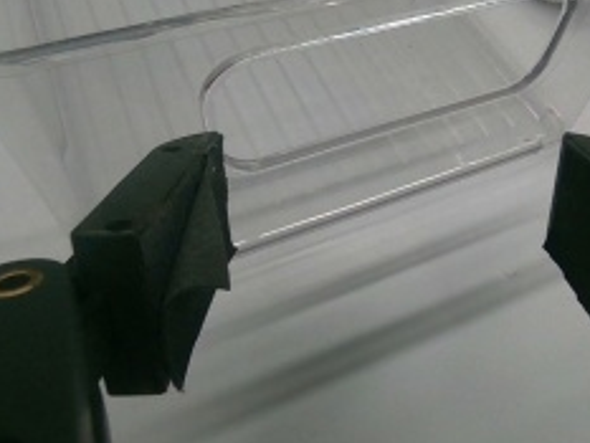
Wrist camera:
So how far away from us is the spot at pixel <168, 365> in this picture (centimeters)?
8.2 centimeters
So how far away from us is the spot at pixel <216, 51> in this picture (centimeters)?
9.4 centimeters
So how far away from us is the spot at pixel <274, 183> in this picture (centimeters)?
16.8 centimeters
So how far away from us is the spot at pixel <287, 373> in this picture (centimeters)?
13.9 centimeters
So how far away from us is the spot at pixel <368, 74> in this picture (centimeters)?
19.3 centimeters
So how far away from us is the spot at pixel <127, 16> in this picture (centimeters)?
20.7 centimeters
